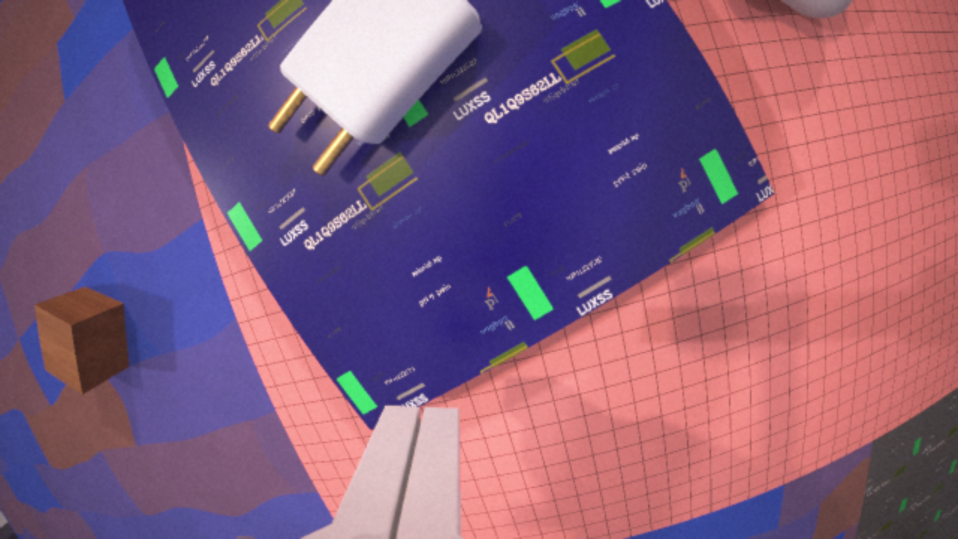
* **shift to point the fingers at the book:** right: 8 mm, up: 52 mm
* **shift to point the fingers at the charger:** left: 13 mm, up: 84 mm
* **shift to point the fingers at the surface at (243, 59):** left: 63 mm, up: 96 mm
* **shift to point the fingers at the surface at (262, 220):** left: 56 mm, up: 43 mm
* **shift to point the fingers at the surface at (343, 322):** left: 30 mm, up: 11 mm
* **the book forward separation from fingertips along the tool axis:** 38 mm
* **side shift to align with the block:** left: 168 mm
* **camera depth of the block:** 144 mm
